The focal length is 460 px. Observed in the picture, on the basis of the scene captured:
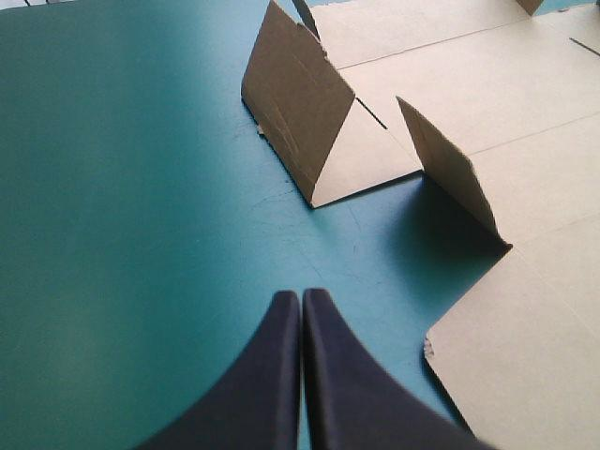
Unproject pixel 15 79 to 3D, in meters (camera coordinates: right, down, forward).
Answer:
(-0.307, -0.134, 0.513)

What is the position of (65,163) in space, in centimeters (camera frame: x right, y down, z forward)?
(-20.1, -3.3, 40.7)

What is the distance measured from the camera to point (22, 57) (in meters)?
0.547

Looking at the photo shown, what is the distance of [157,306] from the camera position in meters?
0.301

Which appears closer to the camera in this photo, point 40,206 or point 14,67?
point 40,206

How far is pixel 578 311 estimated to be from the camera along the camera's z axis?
0.933 feet

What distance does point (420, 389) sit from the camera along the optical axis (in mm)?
256

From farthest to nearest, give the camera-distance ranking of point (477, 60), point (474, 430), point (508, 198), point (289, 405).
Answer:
point (477, 60), point (508, 198), point (474, 430), point (289, 405)

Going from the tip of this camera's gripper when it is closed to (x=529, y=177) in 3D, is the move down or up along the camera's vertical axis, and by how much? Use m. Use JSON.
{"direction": "up", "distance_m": 0.051}

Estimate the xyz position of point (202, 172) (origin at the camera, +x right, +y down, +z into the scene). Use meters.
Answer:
(-0.079, -0.025, 0.392)

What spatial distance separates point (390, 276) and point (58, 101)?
1.244 ft

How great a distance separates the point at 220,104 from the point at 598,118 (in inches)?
13.73

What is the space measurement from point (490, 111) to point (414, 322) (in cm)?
24.1

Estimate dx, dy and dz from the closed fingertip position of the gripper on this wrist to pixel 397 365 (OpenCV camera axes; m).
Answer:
(0.056, 0.062, 0.146)

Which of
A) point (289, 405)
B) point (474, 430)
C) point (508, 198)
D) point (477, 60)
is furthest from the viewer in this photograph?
point (477, 60)

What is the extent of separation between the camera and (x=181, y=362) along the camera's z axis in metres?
0.274

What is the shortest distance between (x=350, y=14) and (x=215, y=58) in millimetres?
185

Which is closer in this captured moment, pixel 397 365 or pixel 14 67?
pixel 397 365

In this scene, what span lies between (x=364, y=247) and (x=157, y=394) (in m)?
0.160

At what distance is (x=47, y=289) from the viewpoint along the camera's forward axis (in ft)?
1.032

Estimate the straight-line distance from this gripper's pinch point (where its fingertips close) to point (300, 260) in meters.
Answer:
0.202

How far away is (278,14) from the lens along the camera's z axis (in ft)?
1.330

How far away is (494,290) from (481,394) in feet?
0.233

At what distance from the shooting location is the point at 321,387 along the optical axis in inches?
2.95

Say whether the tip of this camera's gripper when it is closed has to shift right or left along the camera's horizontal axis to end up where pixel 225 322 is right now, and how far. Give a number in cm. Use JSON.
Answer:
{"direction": "left", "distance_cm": 4.6}

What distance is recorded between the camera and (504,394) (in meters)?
0.252

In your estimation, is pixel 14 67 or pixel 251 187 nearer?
pixel 251 187
